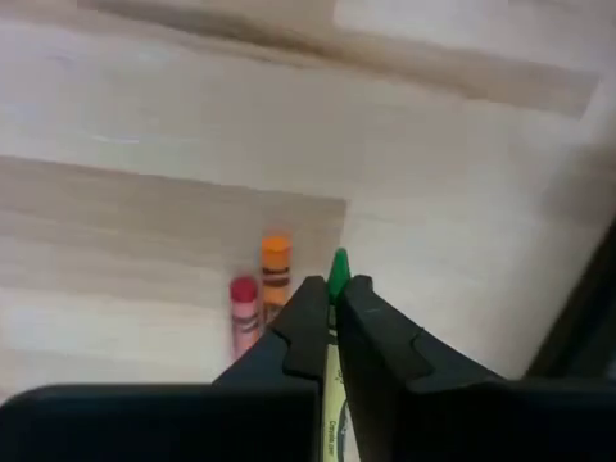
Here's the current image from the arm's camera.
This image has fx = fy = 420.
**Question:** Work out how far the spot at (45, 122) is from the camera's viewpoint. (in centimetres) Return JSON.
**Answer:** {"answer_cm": 10.4}

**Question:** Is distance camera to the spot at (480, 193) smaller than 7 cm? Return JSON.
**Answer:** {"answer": false}

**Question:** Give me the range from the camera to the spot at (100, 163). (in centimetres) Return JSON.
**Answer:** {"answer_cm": 11.0}

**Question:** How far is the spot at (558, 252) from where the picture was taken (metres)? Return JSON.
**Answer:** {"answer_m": 0.133}

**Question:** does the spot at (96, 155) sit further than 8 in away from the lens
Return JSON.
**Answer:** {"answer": false}

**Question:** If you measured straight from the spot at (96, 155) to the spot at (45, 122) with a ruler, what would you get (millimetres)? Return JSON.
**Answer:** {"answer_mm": 14}

